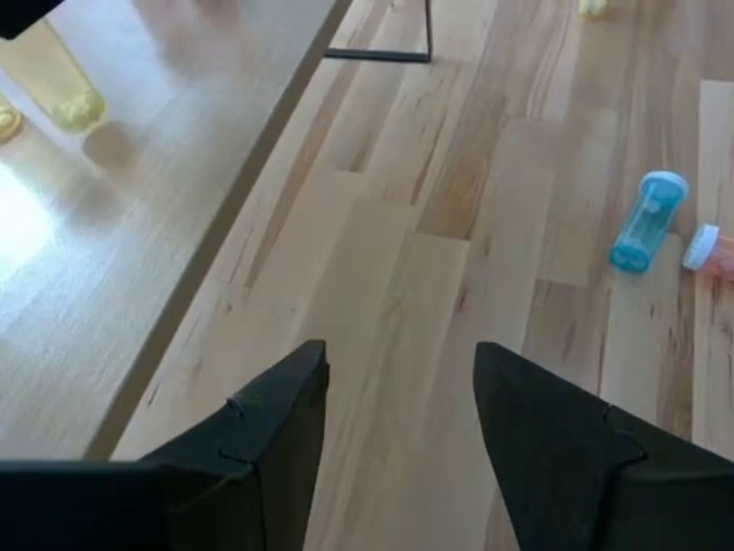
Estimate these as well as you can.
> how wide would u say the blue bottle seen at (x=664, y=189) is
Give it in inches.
0.9 in
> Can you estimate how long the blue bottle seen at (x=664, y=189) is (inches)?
2.6 in
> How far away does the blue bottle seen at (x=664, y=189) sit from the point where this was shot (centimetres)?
29.6 cm
